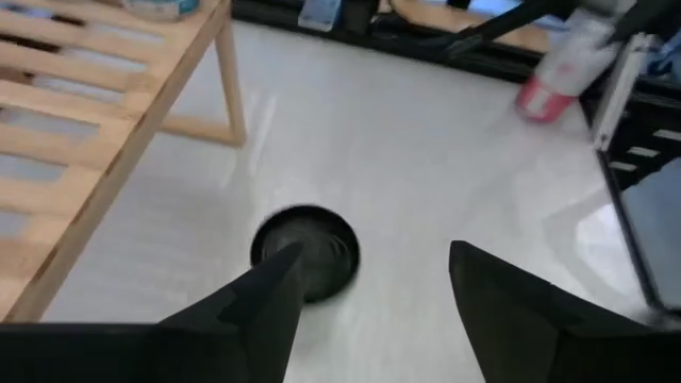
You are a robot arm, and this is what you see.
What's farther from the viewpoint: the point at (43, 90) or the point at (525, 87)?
the point at (525, 87)
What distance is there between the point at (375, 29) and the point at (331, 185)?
28.2 centimetres
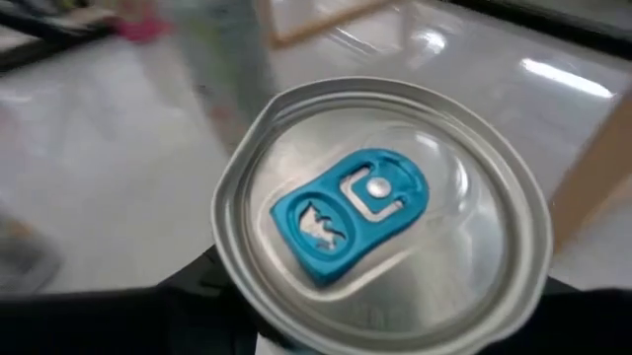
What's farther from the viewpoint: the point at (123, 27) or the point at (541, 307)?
the point at (123, 27)
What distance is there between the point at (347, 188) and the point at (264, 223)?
2.4 centimetres
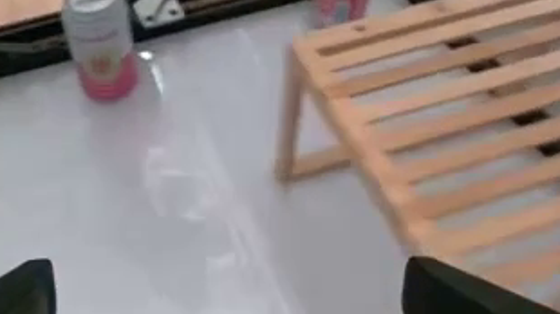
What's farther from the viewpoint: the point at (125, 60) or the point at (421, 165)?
the point at (125, 60)
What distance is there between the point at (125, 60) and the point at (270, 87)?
16.3 centimetres
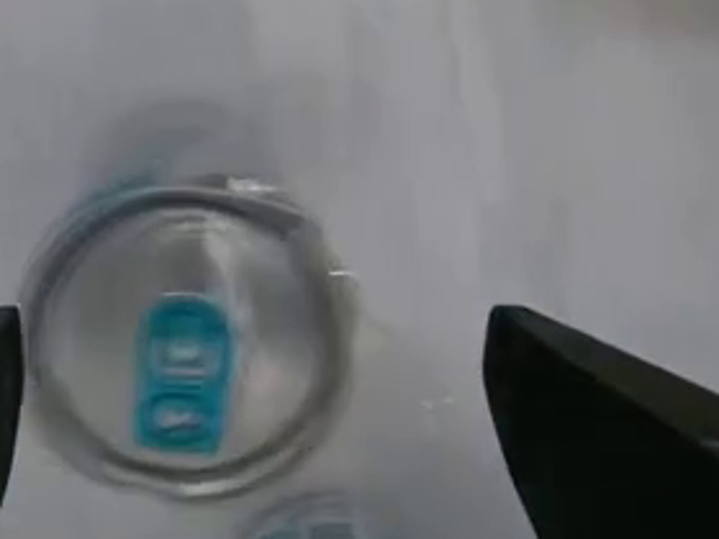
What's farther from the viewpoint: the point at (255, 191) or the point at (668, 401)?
the point at (255, 191)
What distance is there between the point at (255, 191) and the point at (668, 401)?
18.2 centimetres
